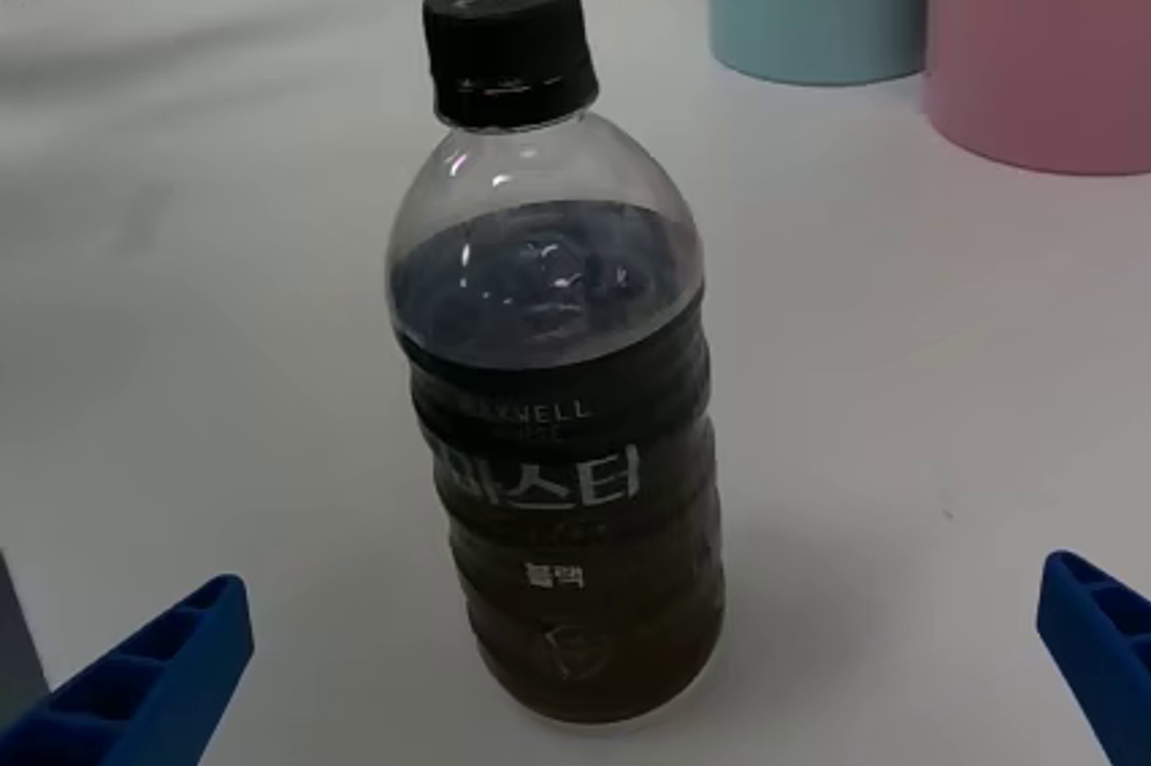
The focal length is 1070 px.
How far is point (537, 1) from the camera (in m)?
0.191
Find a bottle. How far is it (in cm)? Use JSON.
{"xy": [543, 301], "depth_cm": 20.2}
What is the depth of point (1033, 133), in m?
0.494
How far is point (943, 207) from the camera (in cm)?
48.0
